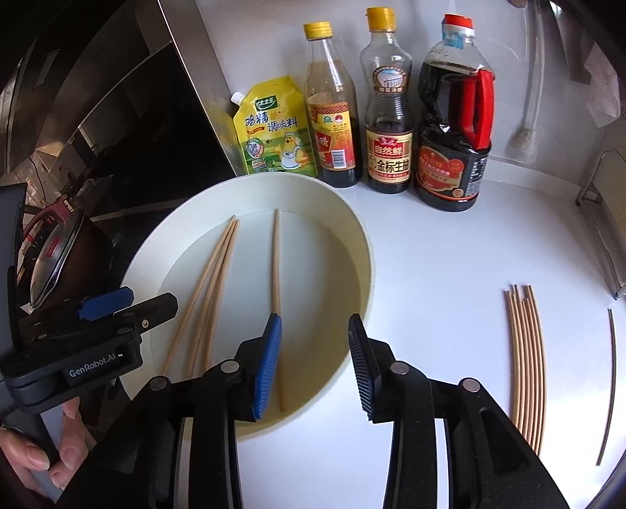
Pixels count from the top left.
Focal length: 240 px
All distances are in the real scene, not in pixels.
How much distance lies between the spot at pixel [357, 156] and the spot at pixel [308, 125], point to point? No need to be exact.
0.09m.
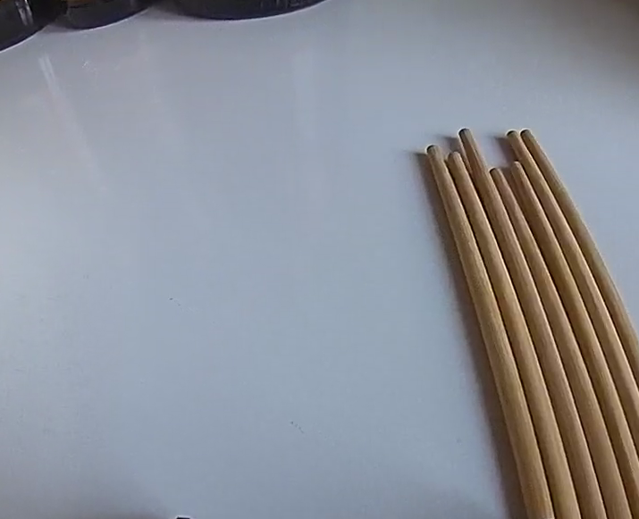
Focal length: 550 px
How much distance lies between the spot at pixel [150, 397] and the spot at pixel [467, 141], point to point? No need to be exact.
0.14m.
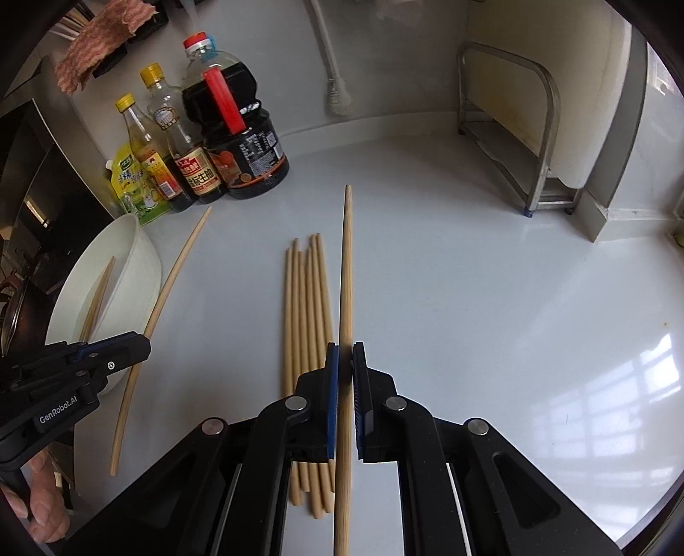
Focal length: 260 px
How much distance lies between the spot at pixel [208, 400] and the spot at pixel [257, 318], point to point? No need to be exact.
0.09m.
